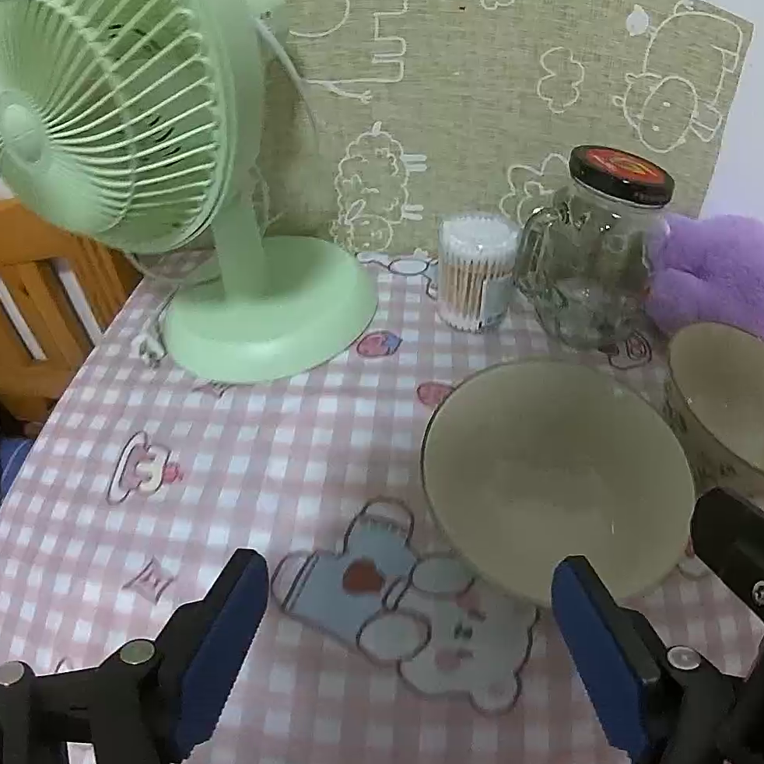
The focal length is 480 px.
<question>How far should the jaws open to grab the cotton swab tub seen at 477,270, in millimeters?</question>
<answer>53 millimeters</answer>
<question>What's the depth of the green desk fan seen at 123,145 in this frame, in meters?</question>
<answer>0.142 meters</answer>
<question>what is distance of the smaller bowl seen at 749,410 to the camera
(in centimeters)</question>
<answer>26.2 centimeters</answer>
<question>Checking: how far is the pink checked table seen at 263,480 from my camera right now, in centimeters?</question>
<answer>26.9 centimeters</answer>
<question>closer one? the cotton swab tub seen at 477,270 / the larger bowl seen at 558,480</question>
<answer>the larger bowl</answer>
